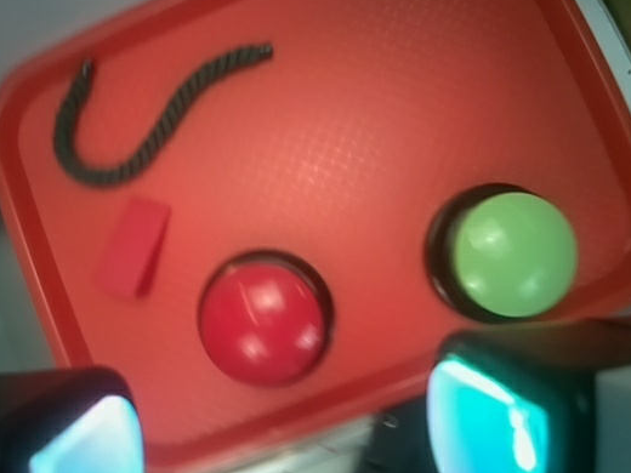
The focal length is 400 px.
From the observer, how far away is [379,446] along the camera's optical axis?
241 millimetres

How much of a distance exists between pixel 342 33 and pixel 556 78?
14.7cm

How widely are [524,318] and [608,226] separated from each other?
9.3cm

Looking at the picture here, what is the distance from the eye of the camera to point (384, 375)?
0.840ft

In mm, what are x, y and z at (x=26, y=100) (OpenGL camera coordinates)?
(-205, 98, -263)

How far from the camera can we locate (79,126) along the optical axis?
26.6 centimetres

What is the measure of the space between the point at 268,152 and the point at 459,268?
13.9 centimetres

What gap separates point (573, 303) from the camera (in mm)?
258

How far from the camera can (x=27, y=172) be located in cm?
26.4

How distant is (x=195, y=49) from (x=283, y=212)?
0.128 m

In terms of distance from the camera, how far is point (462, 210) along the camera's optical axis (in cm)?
24.2

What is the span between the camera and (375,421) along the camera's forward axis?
0.248m

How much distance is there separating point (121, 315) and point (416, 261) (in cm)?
20.0

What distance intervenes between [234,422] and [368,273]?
0.133 metres

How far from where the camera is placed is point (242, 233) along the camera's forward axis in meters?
0.263

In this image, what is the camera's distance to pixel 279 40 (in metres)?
0.269

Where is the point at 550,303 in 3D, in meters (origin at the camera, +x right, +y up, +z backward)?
(0.137, -0.039, -0.234)

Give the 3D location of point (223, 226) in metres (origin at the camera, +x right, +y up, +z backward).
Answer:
(-0.060, 0.007, -0.263)
